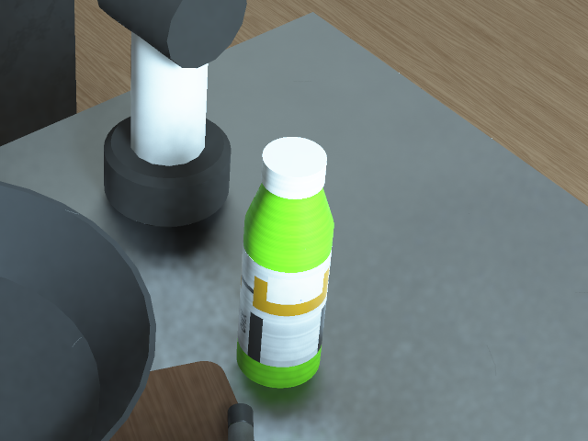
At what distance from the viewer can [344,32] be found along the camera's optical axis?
2.452 m

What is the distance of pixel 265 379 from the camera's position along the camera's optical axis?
88.3 cm

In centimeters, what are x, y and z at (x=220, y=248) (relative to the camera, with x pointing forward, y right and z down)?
(96.3, -4.0, 1.5)

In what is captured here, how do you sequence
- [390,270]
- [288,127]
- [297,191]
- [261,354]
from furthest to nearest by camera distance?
[288,127], [390,270], [261,354], [297,191]

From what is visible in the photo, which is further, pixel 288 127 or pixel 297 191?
pixel 288 127

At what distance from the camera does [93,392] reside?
867 mm

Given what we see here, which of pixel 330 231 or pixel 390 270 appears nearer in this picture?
pixel 330 231

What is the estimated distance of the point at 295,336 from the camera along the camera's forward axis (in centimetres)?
86.4

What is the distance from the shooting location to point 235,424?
0.846 meters

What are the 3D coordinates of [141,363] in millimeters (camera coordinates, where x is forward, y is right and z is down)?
(836, -72, 68)

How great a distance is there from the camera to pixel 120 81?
91.87 inches

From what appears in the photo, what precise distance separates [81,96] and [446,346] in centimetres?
145.1

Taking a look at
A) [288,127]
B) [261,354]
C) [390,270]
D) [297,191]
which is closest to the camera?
[297,191]

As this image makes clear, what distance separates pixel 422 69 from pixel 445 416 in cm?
155.2

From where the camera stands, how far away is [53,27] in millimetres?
1408

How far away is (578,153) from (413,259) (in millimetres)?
1350

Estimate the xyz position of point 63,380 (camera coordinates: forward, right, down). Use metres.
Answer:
(0.872, -0.114, 0.079)

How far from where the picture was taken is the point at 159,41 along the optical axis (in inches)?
35.00

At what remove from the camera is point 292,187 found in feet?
2.654

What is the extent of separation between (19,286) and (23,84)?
0.524 metres

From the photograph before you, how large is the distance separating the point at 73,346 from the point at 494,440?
0.215 meters

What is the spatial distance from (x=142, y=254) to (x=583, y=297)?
23.9 centimetres

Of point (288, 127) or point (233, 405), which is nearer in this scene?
point (233, 405)
